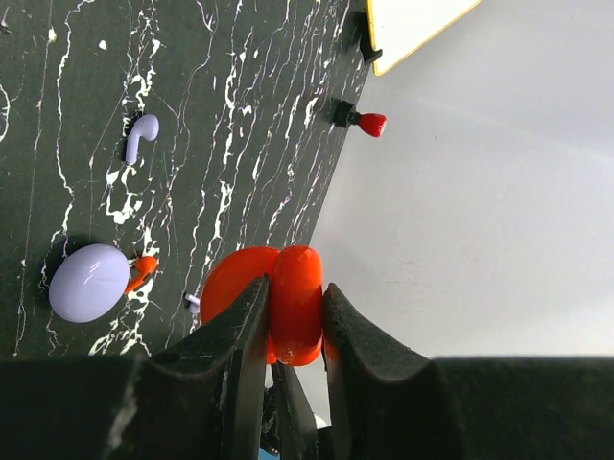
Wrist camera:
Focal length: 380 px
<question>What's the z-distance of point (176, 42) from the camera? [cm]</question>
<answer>23.0 cm.</answer>
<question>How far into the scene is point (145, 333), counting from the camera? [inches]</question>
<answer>13.0 in.</answer>
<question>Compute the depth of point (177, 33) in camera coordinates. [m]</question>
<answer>0.228 m.</answer>
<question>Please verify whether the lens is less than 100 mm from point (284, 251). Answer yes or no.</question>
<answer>No.</answer>
